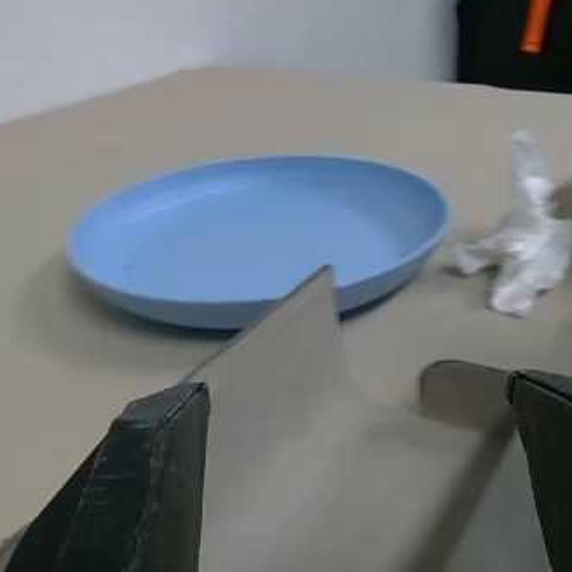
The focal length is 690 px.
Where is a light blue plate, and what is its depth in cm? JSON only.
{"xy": [197, 220], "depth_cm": 39.2}
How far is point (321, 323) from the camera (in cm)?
22.1
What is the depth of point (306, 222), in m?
0.38
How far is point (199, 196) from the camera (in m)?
0.42
